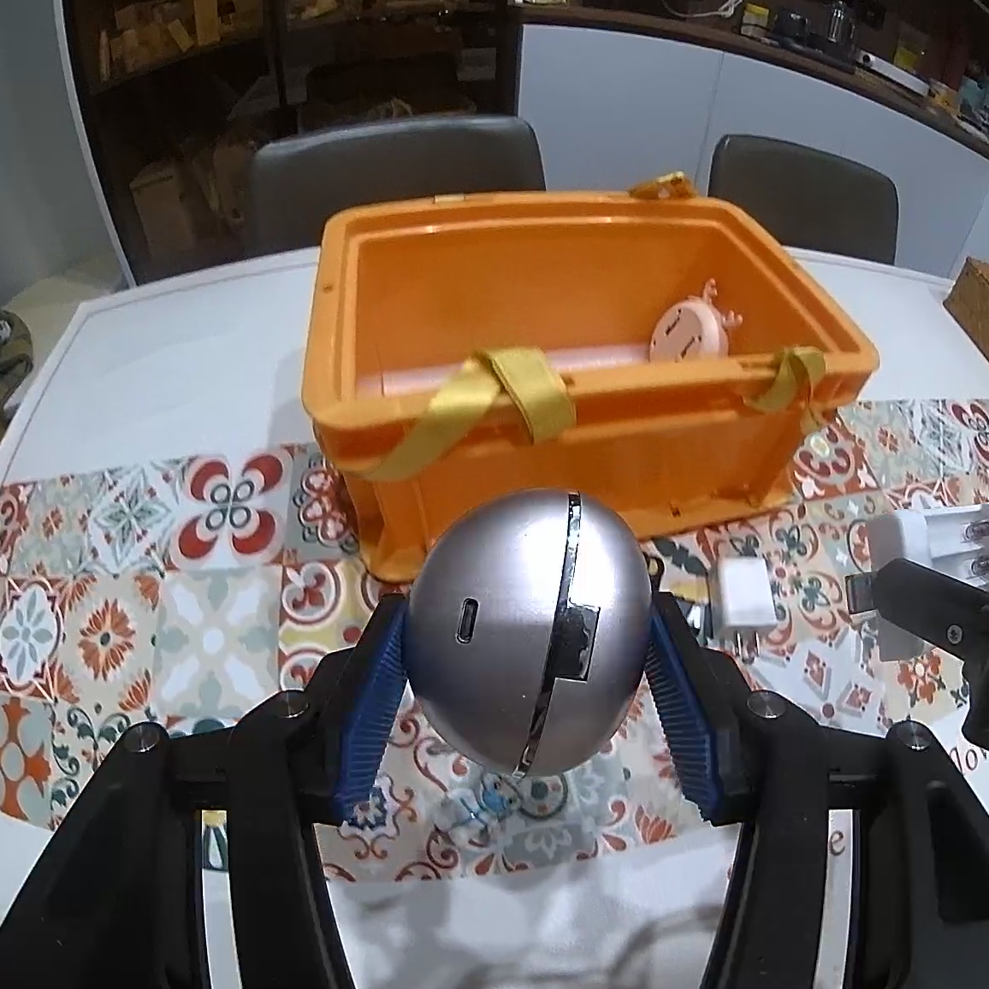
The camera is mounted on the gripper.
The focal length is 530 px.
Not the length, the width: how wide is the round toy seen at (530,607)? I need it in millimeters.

49

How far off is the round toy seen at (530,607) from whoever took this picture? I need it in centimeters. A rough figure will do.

10

